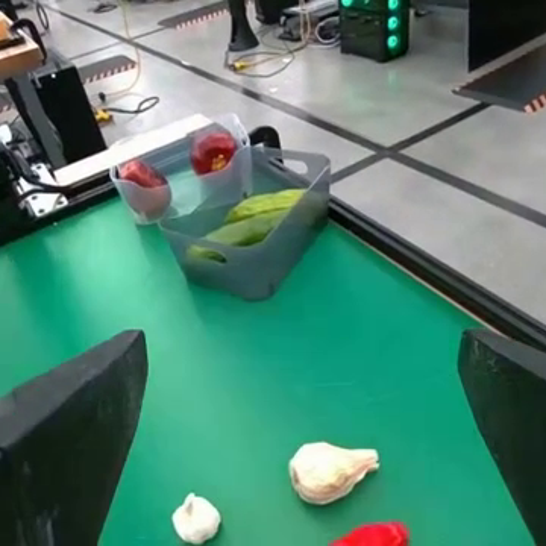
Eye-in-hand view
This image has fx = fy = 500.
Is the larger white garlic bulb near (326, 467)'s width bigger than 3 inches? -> no
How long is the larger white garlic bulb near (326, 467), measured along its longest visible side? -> about 2.2 inches
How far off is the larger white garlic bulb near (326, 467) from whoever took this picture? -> about 14.0 inches
